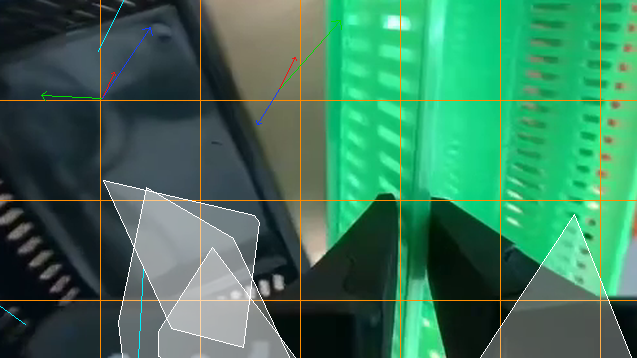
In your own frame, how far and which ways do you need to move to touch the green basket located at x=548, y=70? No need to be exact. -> Right: 68 millimeters, up: 17 millimeters, forward: 94 millimeters.
